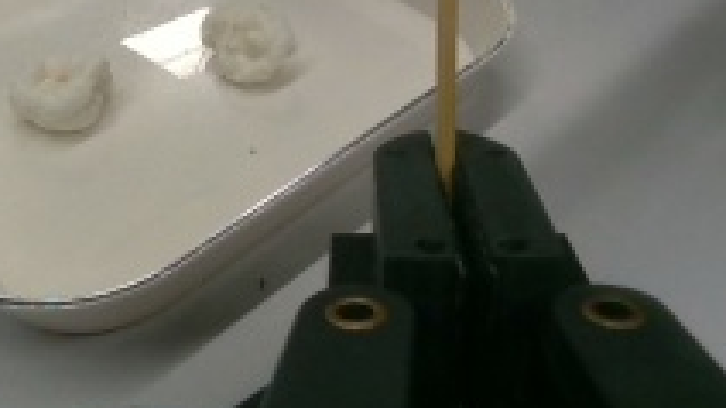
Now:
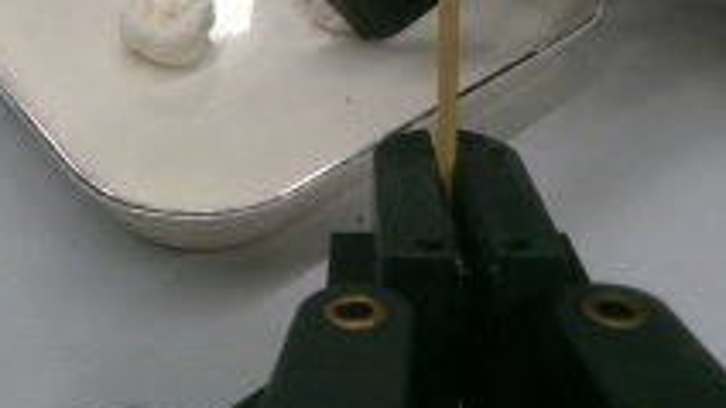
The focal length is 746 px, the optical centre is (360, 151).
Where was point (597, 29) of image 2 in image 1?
[517, 47]
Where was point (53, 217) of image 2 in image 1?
out of view
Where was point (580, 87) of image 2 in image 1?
[499, 112]
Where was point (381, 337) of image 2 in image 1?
on the gripper
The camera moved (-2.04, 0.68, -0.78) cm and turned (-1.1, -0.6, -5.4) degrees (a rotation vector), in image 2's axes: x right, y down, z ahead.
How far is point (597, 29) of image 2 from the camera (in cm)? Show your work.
Same point in image 1: (517, 47)
Lens distortion: small
Corrected for the turn = (517, 47) rotated by (1.1, 0.6, 5.4) degrees = (535, 48)
Parallax in x = 535 - 597 = -62 px
Pixels from centre = 535 - 360 = 175 px
Depth = (focal length * move right - pixels from centre * move ahead) / parallax = (746 * (-2.04) - 175 * (-0.78)) / (-62) = (-1521.84 - (-136.5)) / (-62) = -1385.34 / (-62) = 22.3 cm
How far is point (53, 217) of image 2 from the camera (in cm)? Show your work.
Same point in image 1: out of view, so can't triangulate
Depth ≈ 15.2 cm
